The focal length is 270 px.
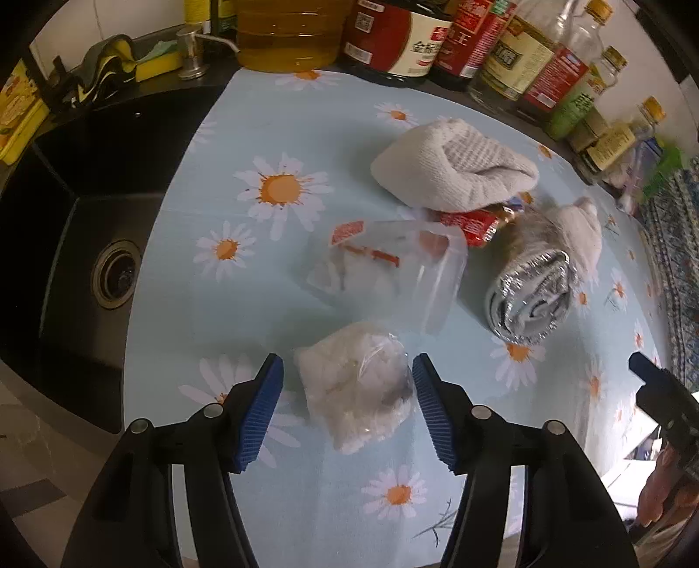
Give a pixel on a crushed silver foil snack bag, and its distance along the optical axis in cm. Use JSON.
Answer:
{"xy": [531, 301], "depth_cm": 12.9}

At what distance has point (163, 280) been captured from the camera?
0.130 m

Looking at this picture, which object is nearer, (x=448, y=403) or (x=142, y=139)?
(x=448, y=403)

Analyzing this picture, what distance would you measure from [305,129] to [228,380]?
7.14 inches

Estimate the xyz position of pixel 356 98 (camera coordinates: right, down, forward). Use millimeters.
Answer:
(5, -176, 200)

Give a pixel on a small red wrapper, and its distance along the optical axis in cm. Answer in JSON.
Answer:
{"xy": [473, 222], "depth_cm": 14.4}

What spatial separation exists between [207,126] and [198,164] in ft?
0.143

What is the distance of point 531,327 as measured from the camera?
0.457 ft

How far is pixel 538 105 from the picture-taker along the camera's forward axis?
229 millimetres

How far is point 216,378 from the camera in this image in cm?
12.5

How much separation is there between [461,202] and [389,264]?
0.196 ft

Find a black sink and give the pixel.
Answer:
(87,244)

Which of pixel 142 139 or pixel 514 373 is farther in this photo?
pixel 142 139

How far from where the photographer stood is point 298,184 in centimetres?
16.4

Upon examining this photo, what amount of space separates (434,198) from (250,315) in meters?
0.119

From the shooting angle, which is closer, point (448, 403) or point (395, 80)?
point (448, 403)

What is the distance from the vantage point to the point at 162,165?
276 millimetres

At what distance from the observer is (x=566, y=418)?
158 mm

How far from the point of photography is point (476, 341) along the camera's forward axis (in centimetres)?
15.9

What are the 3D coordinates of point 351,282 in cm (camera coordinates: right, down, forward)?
(0.1, -0.5, 13.0)
